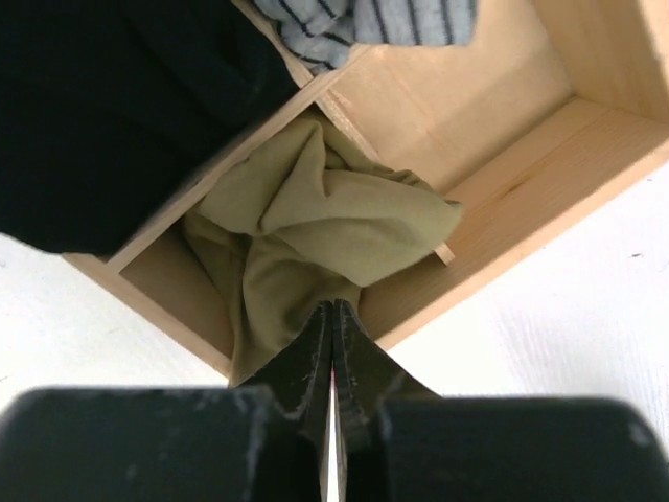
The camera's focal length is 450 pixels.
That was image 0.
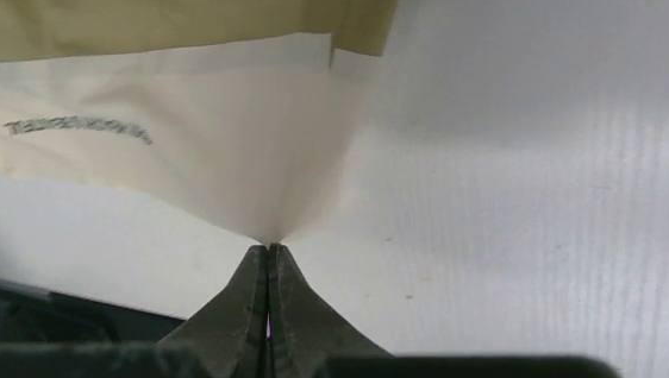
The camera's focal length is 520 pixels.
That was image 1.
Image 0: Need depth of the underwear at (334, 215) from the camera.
11.7 cm
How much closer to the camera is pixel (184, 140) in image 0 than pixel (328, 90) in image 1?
7.2 cm
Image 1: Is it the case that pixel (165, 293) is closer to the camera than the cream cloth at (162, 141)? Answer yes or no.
no
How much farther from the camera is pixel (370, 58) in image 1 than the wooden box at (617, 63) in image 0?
4.1 cm
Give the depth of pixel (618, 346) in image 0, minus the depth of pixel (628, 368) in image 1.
4.5 cm
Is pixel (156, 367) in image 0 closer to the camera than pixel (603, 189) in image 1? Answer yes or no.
no
